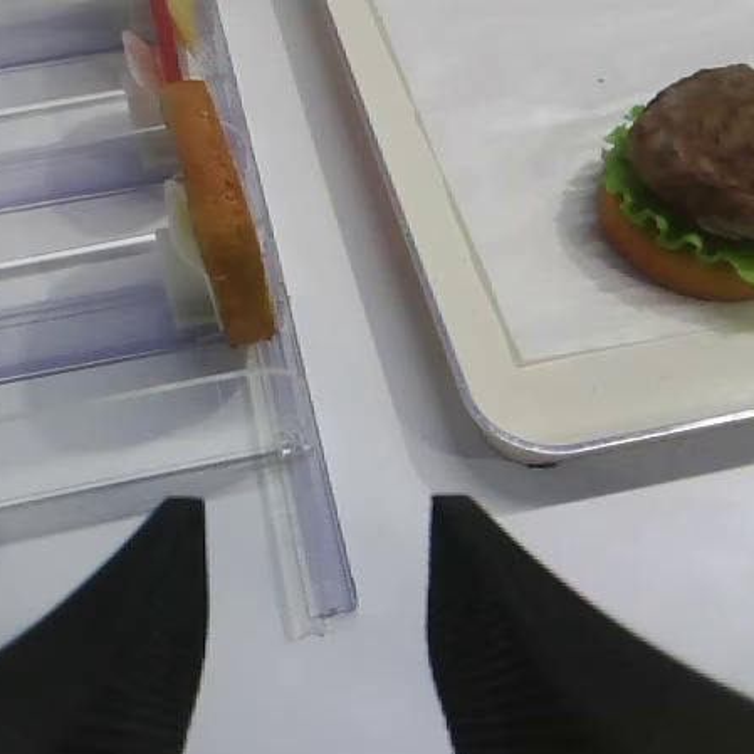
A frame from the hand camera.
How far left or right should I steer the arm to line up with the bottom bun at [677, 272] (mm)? 148 right
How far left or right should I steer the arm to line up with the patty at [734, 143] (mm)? 169 right
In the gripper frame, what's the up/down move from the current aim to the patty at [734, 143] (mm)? 32 up
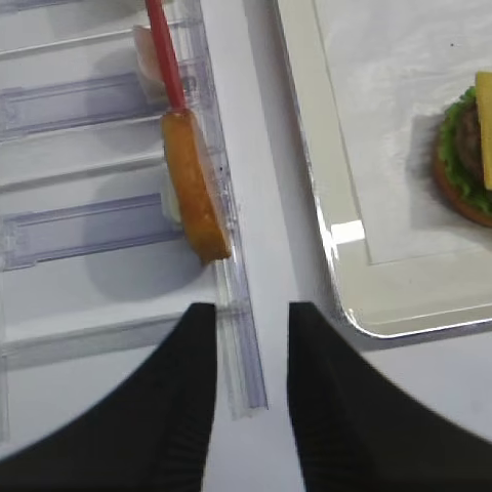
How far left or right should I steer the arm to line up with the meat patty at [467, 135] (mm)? 140 right
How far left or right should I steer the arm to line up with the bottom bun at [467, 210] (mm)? 148 right
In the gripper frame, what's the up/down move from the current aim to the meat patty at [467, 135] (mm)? 5 up
